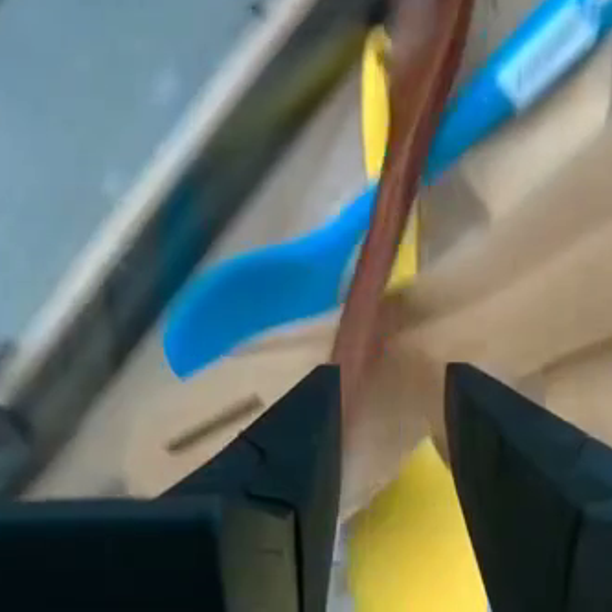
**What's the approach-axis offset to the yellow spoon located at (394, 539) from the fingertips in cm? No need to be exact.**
4 cm.

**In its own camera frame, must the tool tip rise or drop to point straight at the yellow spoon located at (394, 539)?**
Down.

